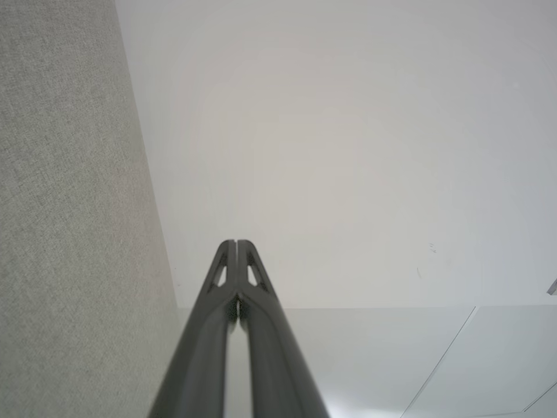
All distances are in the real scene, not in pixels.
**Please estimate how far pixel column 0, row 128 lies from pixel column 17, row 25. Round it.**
Estimated: 7 centimetres.

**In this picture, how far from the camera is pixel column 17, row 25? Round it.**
Maybe 15 centimetres.

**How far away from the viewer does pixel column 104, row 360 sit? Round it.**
The depth is 25 centimetres.

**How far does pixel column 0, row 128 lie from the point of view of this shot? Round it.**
Depth: 14 centimetres.

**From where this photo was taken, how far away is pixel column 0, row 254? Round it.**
It's roughly 14 centimetres from the lens.

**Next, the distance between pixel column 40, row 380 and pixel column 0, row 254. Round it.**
Around 9 centimetres.

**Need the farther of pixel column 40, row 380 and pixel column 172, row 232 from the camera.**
Pixel column 172, row 232 is more distant.

